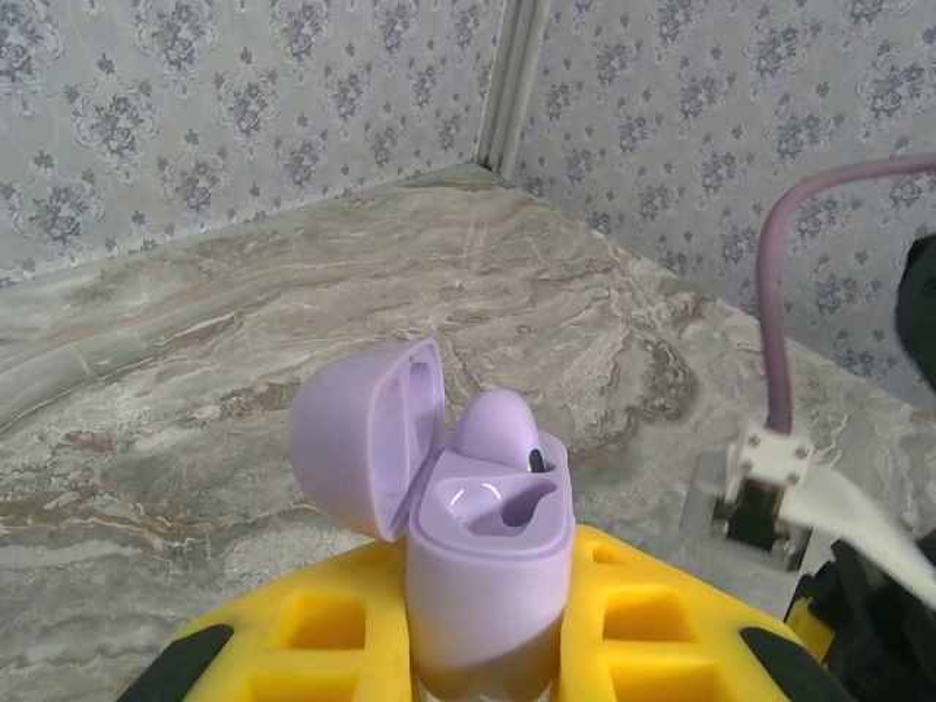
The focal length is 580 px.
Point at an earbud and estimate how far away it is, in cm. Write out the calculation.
Pixel: (495, 430)
Endpoints: (461, 417), (538, 435)
Size in pixels = √((538 - 461)² + (435 - 417)²) = 79 px
True size ≈ 1.1 cm
Depth = focal length × true size / size in pixels = 580 × 1.1 / 79 = 8.1 cm
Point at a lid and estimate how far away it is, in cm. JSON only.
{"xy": [369, 416], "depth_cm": 6.5}
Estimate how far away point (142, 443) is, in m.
0.35
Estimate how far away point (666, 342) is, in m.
0.53
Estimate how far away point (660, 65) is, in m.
0.64
